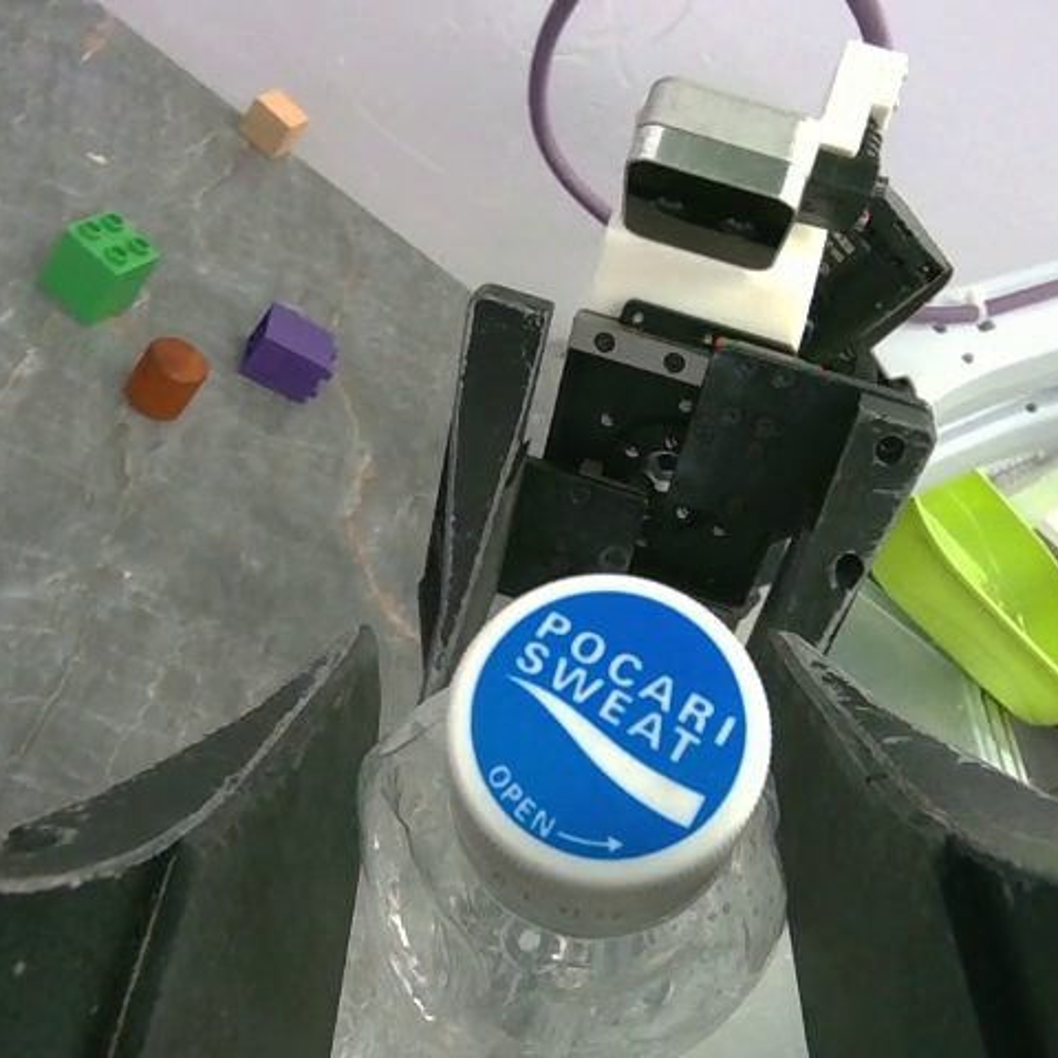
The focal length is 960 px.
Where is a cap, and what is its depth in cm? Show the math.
Location: (609, 704)
Edges: (609, 576), (609, 933)
Size in pixels = 933 - 576 = 357 px
Physical size: about 4.1 cm
Depth = focal length * physical size / size in pixels = 960 * 4.1 / 357 = 11.0 cm
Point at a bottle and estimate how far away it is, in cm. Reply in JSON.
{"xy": [576, 902], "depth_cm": 10.3}
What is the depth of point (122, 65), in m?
0.60
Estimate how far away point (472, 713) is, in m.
0.11
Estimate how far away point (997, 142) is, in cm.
69.0
